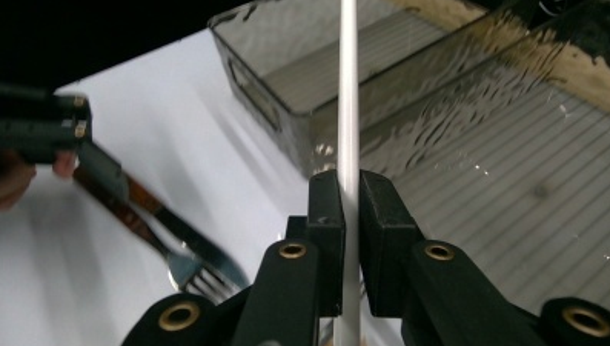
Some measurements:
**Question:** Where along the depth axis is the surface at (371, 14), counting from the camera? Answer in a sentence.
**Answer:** The camera's distance to the surface at (371, 14) comes out to 38.7 centimetres.

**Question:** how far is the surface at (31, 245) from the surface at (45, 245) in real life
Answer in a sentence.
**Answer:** The Euclidean distance from the surface at (45, 245) to the surface at (31, 245) measures 1.2 centimetres.

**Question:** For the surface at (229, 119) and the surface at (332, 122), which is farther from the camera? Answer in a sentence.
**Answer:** Of the pair the surface at (229, 119) and the surface at (332, 122), the one farther out is the surface at (229, 119).

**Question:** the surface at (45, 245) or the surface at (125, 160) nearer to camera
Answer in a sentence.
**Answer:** Between the surface at (45, 245) and the surface at (125, 160), the one closer to the camera is the surface at (45, 245).

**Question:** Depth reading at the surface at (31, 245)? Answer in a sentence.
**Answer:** Relative to the camera, the surface at (31, 245) sits at a depth of 26.6 centimetres.

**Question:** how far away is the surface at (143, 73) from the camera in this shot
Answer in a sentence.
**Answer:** The distance between the lens and the surface at (143, 73) is 39.0 centimetres.

